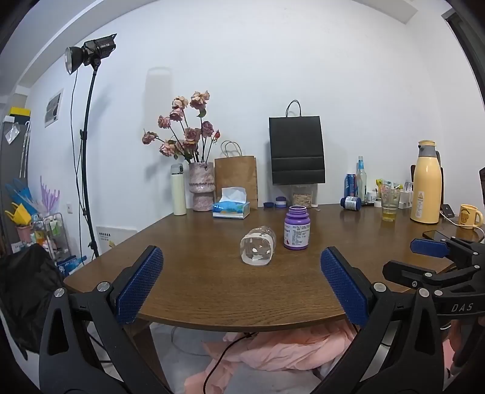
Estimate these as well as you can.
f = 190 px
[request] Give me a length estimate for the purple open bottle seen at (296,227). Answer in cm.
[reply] Around 10.5 cm long.
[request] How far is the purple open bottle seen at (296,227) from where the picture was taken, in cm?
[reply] Its depth is about 40.7 cm.
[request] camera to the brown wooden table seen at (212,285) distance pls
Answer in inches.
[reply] Approximately 11.4 in.
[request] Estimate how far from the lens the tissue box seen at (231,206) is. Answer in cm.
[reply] I'd say 73.7 cm.
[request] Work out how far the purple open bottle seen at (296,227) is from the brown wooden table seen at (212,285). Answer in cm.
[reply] Somewhere around 22.5 cm.
